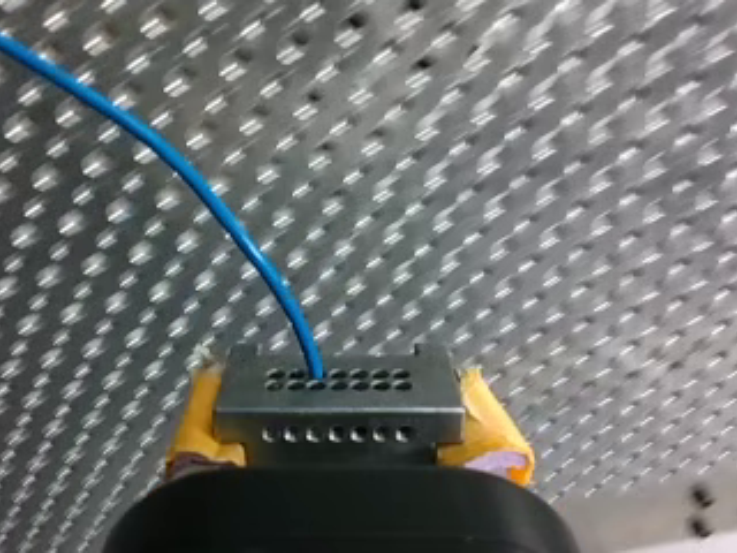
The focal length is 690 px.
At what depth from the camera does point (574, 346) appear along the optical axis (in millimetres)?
322

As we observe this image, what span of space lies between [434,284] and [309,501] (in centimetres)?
22.1

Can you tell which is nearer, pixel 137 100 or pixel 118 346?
pixel 137 100

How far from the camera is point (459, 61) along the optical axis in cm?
24.2

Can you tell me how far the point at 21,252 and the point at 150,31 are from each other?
0.350 feet

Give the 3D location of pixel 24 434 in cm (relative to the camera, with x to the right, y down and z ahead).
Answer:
(-16.8, 7.7, 32.9)

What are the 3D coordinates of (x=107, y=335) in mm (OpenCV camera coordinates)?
(-115, 26, 298)

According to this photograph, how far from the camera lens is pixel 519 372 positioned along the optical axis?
32.9 cm

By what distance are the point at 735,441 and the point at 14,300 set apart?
1.169 feet

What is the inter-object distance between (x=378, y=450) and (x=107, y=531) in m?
0.320

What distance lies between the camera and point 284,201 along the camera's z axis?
0.267m

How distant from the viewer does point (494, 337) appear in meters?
0.316

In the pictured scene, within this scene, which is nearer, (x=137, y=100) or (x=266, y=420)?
(x=266, y=420)

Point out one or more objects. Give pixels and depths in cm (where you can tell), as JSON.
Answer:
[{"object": "blue cable", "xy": [180, 173]}, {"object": "perforated table", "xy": [583, 173], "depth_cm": 27.1}]

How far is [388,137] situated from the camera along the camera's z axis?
0.255 metres

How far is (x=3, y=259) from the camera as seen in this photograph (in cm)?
27.1

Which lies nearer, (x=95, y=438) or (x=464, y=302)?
(x=464, y=302)

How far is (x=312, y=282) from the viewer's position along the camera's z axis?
0.290m
